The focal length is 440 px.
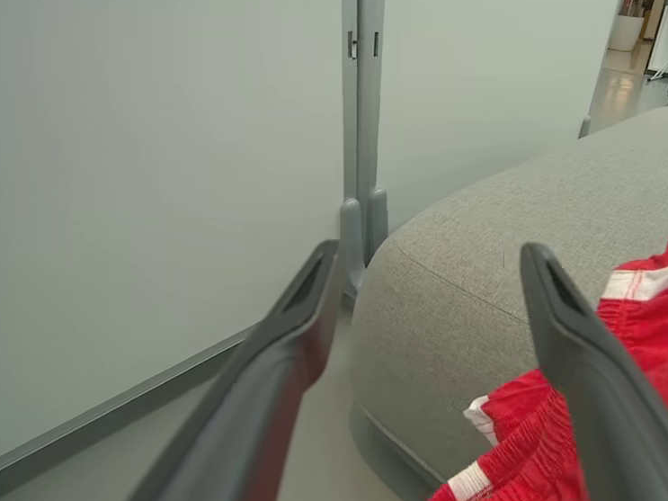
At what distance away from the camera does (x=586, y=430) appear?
0.226 feet

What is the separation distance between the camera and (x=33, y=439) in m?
0.58

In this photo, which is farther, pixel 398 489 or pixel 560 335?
pixel 398 489

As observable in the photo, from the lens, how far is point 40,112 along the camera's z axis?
1.463ft

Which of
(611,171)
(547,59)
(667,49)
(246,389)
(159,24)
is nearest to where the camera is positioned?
(246,389)

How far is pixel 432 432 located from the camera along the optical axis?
1.427 feet

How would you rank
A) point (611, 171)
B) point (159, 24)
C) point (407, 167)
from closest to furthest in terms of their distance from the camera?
point (159, 24)
point (611, 171)
point (407, 167)

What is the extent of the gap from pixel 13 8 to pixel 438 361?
0.48m

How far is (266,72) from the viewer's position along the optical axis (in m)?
0.57

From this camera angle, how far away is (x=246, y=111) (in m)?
0.57

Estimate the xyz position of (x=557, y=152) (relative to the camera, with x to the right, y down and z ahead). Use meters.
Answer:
(0.351, -0.155, 0.634)

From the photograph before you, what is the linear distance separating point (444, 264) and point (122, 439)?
0.52 metres

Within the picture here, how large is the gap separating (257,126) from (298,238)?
0.20 metres

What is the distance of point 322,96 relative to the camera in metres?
0.64

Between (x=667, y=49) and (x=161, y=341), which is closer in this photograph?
(x=161, y=341)

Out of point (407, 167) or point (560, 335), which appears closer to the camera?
point (560, 335)

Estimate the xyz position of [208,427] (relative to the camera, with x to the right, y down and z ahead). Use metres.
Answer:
(-0.017, 0.025, 0.067)

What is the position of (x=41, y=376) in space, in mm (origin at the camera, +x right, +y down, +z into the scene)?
(-325, 141, 556)

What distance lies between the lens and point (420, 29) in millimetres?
686

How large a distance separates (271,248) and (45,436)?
0.35 m

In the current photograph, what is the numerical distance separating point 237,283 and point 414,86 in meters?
0.43

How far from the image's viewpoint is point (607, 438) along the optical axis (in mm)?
61

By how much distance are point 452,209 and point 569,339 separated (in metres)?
0.42
